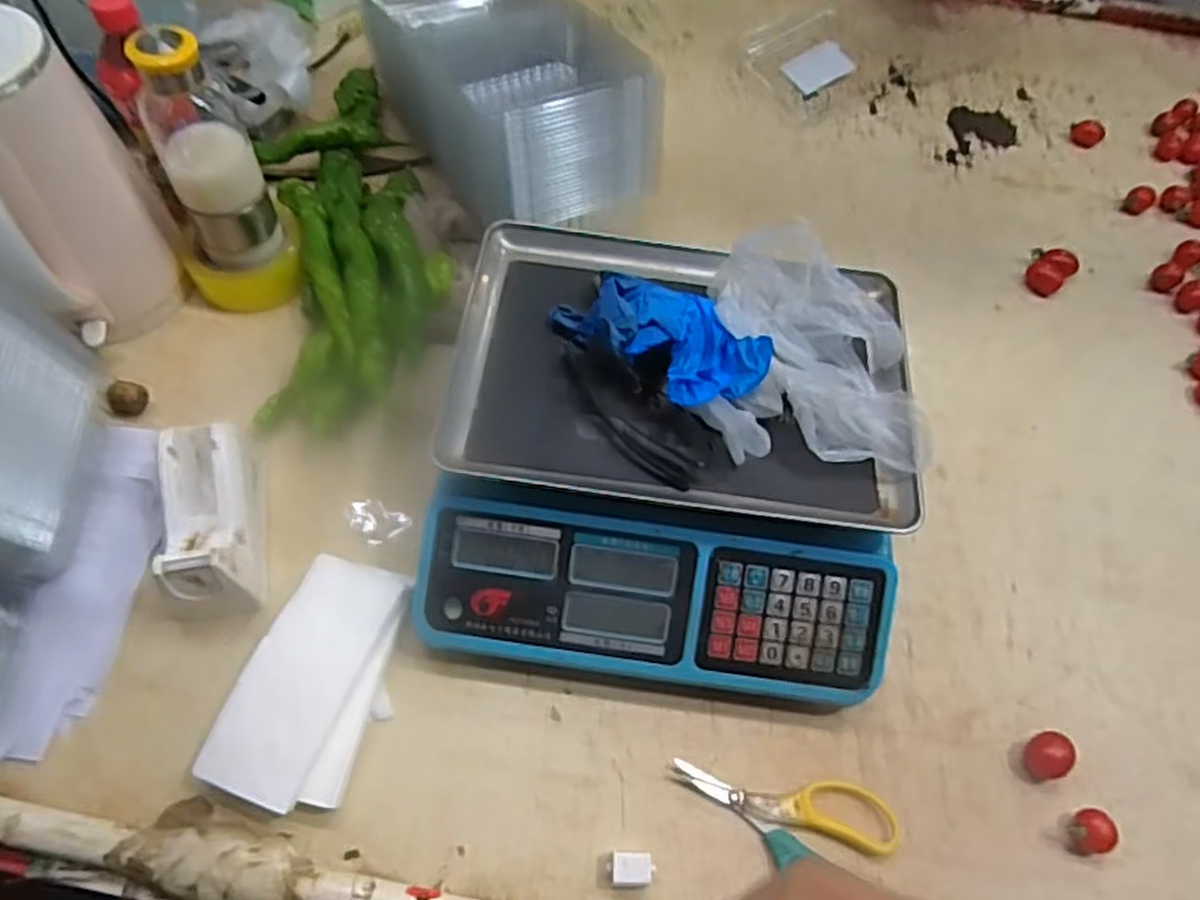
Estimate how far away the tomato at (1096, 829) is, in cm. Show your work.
Endpoints: (1066, 831), (1119, 831)
Actual span: about 3.6 cm
Span in pixels = 1119 - 1066 = 53 px
Focal length: about 760 px
Depth = focal length * actual span / span in pixels = 760 * 3.6 / 53 = 51.6 cm
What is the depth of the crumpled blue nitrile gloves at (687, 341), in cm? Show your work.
Endpoints: (598, 287), (759, 387)
Actual span: about 13.3 cm
Span in pixels = sqrt((759 - 598)^2 + (387 - 287)^2) = 190 px
Depth = focal length * actual span / span in pixels = 760 * 13.3 / 190 = 53.2 cm
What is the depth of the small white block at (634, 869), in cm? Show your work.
Endpoints: (607, 868), (656, 868)
Actual span: about 3.2 cm
Span in pixels = 656 - 607 = 49 px
Depth = focal length * actual span / span in pixels = 760 * 3.2 / 49 = 49.6 cm
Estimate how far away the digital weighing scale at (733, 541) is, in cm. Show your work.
Endpoints: (435, 429), (923, 503)
Actual span: about 37.5 cm
Span in pixels = sqrt((923 - 435)^2 + (503 - 429)^2) = 494 px
Depth = focal length * actual span / span in pixels = 760 * 37.5 / 494 = 57.7 cm
